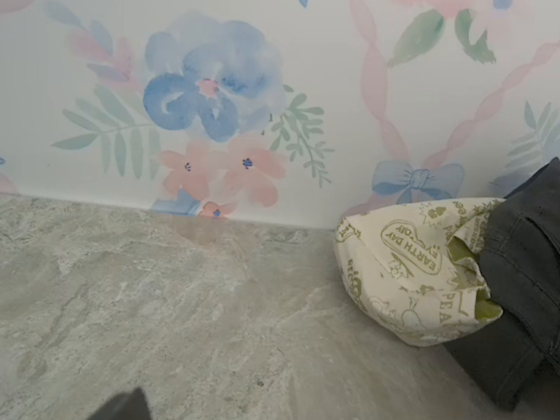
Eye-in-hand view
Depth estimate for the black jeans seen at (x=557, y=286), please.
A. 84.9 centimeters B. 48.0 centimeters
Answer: B.
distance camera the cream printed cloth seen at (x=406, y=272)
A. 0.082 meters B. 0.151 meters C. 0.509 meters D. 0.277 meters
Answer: C.
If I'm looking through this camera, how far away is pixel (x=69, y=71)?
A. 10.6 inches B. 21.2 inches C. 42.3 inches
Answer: B.
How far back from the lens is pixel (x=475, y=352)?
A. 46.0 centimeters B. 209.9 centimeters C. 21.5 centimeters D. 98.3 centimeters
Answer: A.
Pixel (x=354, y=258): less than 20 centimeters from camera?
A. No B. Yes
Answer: A.
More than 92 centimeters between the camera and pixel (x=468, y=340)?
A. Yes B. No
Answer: B.
